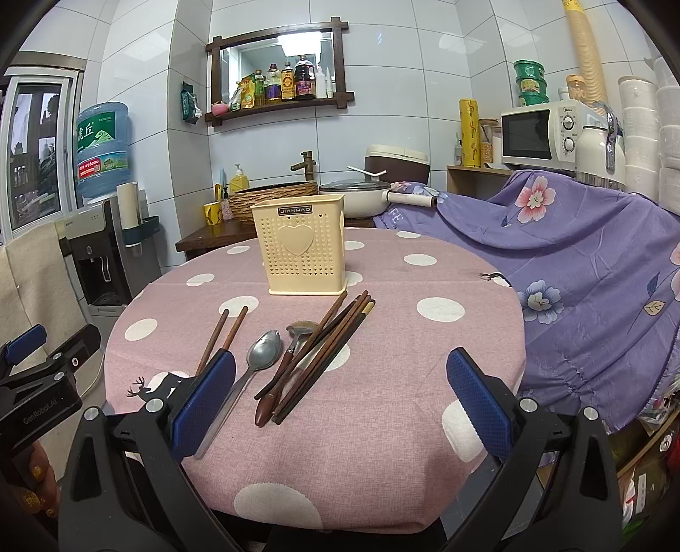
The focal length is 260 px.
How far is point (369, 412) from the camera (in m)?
0.213
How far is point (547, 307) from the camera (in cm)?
48.2
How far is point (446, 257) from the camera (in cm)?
54.7
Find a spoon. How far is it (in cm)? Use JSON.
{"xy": [263, 353], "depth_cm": 28.1}
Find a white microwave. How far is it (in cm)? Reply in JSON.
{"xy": [542, 135], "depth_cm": 62.0}
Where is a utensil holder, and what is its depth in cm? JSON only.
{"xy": [301, 232], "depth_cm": 39.2}
